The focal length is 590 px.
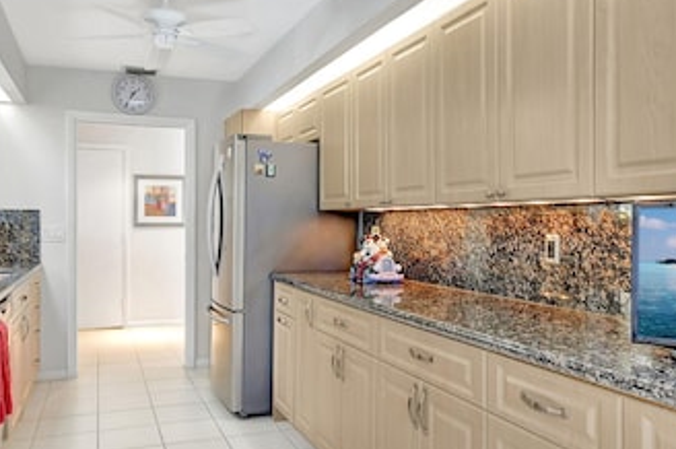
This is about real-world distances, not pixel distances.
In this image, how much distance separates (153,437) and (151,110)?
2.71 metres

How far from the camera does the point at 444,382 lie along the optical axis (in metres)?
2.00

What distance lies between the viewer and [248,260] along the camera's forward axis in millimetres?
3740

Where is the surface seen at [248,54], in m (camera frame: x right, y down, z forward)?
(-0.66, -1.25, 4.29)

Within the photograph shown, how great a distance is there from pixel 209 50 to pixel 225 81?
0.95m

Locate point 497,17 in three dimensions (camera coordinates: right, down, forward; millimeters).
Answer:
(587, -770, 2213)

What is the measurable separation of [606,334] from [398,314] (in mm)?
724

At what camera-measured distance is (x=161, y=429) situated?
3.51 meters

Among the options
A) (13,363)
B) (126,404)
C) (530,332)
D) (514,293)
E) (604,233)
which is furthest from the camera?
(126,404)

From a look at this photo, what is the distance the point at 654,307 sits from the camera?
1573mm

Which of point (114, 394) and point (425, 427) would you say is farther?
point (114, 394)

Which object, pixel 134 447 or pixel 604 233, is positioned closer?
pixel 604 233

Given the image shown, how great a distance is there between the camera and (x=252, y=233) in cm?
373

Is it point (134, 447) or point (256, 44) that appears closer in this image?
point (134, 447)

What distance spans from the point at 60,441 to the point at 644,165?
125 inches

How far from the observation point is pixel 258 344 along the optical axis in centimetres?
378

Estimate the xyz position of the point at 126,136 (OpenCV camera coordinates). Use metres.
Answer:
(-2.37, -0.98, 6.49)

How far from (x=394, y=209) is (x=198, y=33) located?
5.72 feet

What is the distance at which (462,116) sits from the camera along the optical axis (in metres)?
2.43

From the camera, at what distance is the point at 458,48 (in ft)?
8.04

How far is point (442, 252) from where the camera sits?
3.15 metres

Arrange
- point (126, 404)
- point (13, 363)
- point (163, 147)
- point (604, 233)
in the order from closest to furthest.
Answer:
1. point (604, 233)
2. point (13, 363)
3. point (126, 404)
4. point (163, 147)

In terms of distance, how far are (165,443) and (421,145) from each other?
215 centimetres
